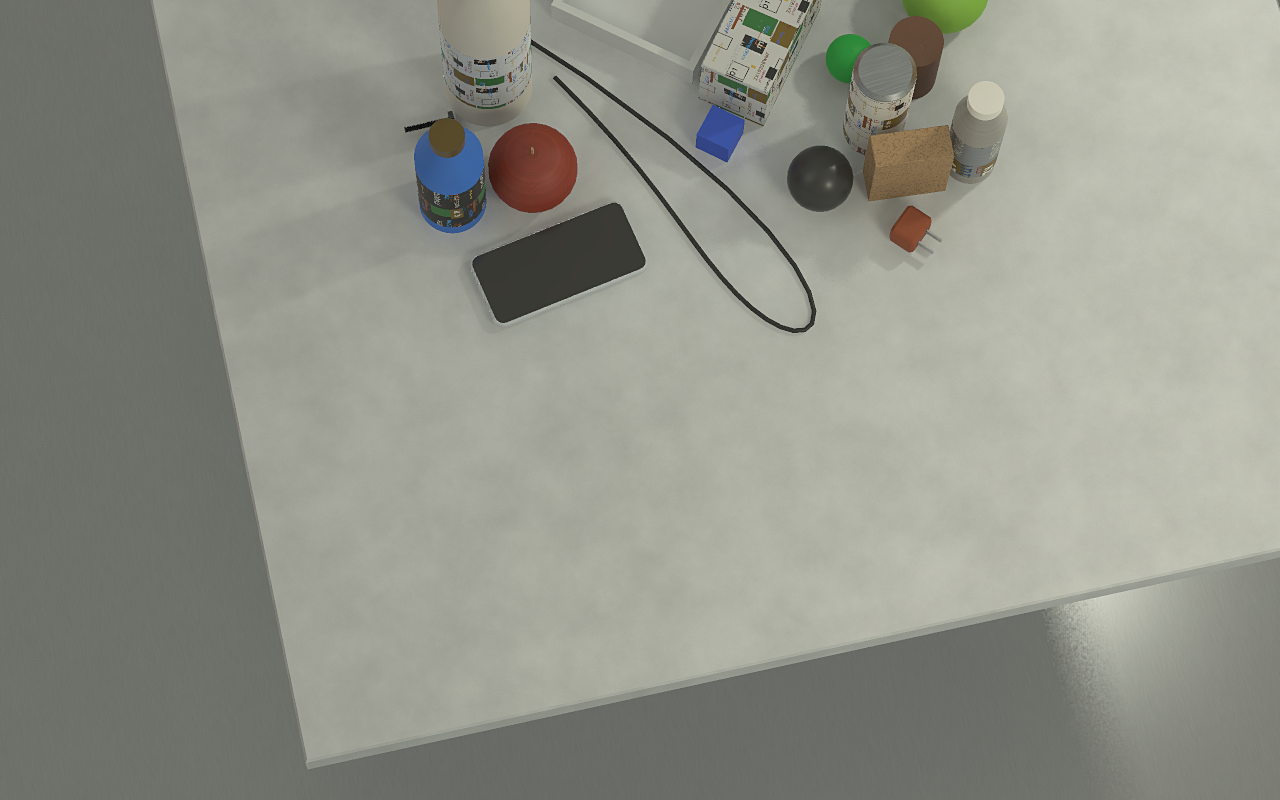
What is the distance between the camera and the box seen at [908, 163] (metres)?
3.13 m
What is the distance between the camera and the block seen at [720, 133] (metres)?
3.19 m
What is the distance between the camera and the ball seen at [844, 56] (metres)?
3.20 m
